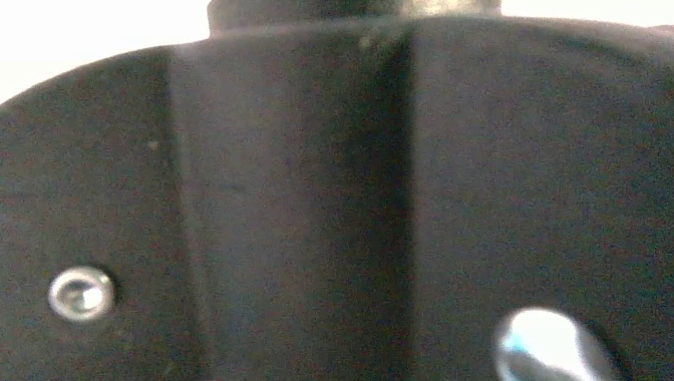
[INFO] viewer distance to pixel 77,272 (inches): 2.4
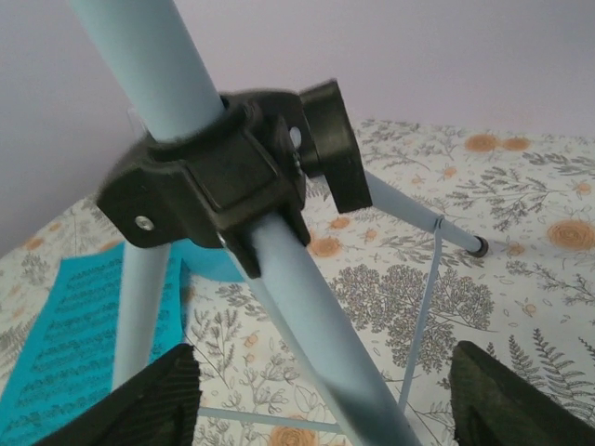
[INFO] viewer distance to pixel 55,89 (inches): 28.2
